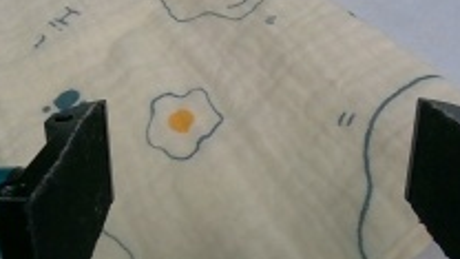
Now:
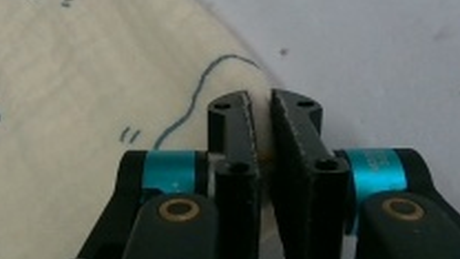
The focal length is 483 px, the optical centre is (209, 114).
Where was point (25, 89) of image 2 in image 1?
[244, 100]
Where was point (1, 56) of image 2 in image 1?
[216, 74]
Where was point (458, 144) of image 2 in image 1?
out of view
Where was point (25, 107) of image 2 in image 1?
[246, 113]
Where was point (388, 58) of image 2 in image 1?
out of view
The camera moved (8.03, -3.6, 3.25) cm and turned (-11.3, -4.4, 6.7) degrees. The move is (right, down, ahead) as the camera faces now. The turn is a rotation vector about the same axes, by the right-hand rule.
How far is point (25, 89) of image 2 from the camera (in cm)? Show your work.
Same point in image 1: (244, 100)
Lens distortion: small
Corrected for the turn = (244, 100) rotated by (11.3, 4.4, -6.7) degrees = (275, -4)
Disparity in x = 275 − 25 = 250 px
Pixels from centre = 275 − 209 = 66 px
Depth = (focal length × move right − pixels from centre × move ahead) / disparity = (483 × 8.03 − 66 × 3.25) / 250 = (3878.49 − 214.5) / 250 = 3663.99 / 250 = 14.7 cm
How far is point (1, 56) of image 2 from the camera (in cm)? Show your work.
Same point in image 1: (216, 74)
Lens distortion: small
Corrected for the turn = (216, 74) rotated by (11.3, 4.4, -6.7) degrees = (244, -28)
Disparity in x = 244 − 1 = 243 px
Pixels from centre = 244 − 209 = 35 px
Depth = (focal length × move right − pixels from centre × move ahead) / disparity = (483 × 8.03 − 35 × 3.25) / 243 = (3878.49 − 113.75) / 243 = 3764.74 / 243 = 15.5 cm
